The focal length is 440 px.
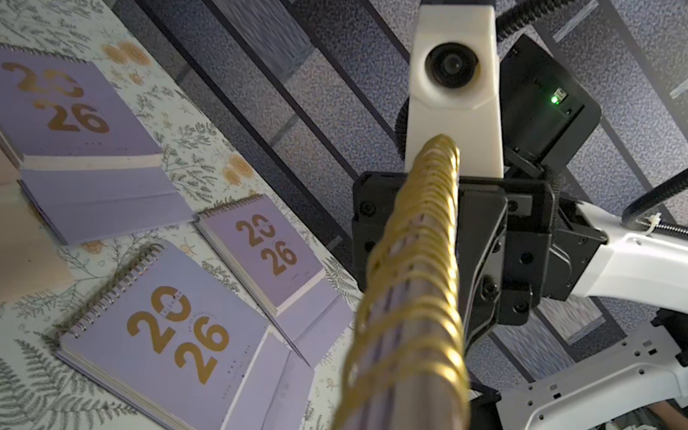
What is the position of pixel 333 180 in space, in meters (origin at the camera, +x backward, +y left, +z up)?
(-0.774, 0.011, 0.054)

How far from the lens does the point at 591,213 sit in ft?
1.044

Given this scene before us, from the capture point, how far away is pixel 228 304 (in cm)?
48.5

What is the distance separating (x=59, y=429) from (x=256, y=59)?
0.567 meters

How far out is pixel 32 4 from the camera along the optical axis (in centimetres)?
59.6

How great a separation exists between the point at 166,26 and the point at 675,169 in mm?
837

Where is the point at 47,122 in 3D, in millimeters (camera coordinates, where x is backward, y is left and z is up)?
(-475, 274, 80)

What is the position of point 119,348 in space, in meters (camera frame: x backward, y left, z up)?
(-0.377, 0.173, -0.100)

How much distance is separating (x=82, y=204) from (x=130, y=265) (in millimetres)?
67

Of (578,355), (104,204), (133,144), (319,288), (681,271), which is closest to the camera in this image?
(681,271)

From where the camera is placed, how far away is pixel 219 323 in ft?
1.515

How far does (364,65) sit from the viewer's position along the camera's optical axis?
27.73 inches

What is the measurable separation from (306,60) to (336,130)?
4.29 inches

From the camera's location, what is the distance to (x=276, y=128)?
777 mm

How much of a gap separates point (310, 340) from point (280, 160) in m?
0.336

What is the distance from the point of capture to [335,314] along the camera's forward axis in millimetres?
631

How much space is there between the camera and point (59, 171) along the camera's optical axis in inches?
18.22

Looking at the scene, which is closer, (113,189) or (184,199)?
(113,189)

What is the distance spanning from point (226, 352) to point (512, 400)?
32.3cm

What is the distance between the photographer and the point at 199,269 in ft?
1.607

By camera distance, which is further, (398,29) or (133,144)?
(398,29)

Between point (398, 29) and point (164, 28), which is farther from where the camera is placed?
point (164, 28)

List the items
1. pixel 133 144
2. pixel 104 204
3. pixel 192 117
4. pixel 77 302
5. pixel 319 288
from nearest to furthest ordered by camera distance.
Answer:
1. pixel 77 302
2. pixel 104 204
3. pixel 133 144
4. pixel 319 288
5. pixel 192 117
